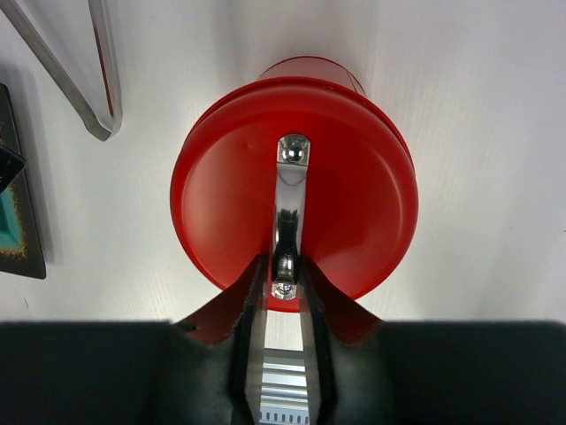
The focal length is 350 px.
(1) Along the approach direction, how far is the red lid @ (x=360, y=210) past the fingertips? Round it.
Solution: The red lid @ (x=360, y=210) is 1 cm ahead.
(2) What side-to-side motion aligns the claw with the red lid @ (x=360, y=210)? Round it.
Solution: 3 cm right, more or less.
